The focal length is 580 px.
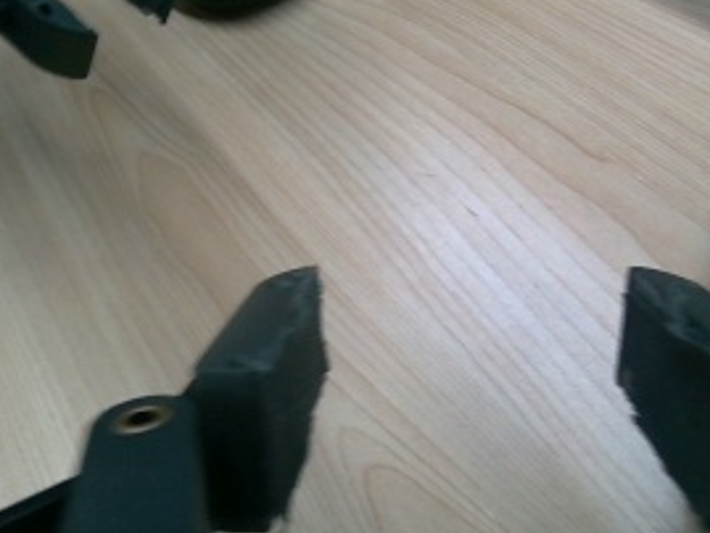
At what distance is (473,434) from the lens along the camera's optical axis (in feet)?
0.553

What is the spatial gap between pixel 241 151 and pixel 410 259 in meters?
0.094

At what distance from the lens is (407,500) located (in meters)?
0.166

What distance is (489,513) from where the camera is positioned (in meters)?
0.157

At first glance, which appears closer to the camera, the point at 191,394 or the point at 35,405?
the point at 191,394

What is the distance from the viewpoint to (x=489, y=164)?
0.690 feet

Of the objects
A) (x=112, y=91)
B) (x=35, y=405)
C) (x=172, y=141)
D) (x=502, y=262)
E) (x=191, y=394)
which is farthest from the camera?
(x=112, y=91)

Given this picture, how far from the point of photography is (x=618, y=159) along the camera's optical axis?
19.5 cm

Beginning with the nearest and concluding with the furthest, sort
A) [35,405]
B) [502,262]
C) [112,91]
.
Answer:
[502,262] < [35,405] < [112,91]

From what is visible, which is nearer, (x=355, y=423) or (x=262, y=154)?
(x=355, y=423)

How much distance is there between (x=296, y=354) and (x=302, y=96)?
0.640 ft

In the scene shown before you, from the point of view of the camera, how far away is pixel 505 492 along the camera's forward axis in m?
0.158

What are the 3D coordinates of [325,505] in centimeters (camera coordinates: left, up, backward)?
(0.8, -7.2, -17.3)

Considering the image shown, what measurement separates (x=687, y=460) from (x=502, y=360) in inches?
4.06

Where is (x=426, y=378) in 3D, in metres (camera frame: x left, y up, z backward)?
(-0.023, -0.036, -0.181)

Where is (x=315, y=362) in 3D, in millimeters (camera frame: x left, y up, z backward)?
(6, -15, -90)

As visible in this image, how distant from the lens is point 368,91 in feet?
0.804

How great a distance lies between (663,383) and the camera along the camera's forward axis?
78mm

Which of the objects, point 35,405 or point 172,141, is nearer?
point 35,405

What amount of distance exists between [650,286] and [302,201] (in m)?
0.159

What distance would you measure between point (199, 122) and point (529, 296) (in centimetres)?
16.7

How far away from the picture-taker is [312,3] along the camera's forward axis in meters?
0.282

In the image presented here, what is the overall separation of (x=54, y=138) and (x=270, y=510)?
0.267 meters
